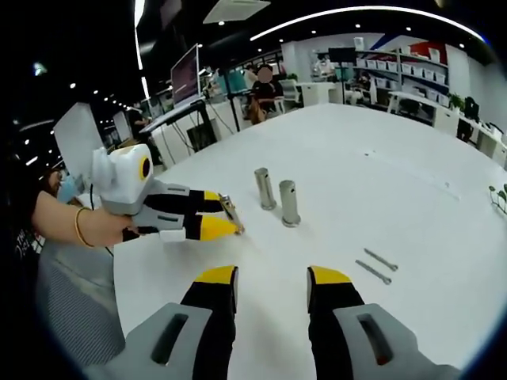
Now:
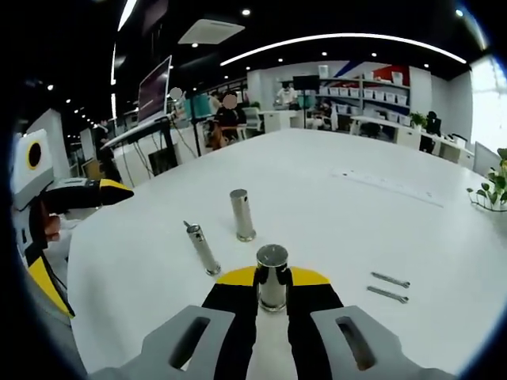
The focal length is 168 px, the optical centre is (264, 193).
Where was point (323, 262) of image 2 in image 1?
[326, 233]
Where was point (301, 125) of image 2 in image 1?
[340, 97]
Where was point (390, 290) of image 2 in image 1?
[376, 269]
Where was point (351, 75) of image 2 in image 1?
[387, 48]
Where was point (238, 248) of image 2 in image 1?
[261, 214]
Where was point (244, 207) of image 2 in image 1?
[265, 183]
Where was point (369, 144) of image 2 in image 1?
[400, 124]
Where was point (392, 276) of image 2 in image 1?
[382, 256]
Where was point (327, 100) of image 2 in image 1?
[365, 73]
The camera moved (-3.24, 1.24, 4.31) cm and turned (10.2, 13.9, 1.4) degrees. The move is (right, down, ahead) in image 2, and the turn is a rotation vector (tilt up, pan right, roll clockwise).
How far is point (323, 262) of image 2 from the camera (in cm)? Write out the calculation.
Same point in image 1: (326, 233)
Lens distortion: too large to triangulate
Depth ≈ 16.6 cm
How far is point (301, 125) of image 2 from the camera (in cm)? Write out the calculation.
Same point in image 1: (340, 97)
Lens distortion: too large to triangulate
Depth ≈ 368.3 cm
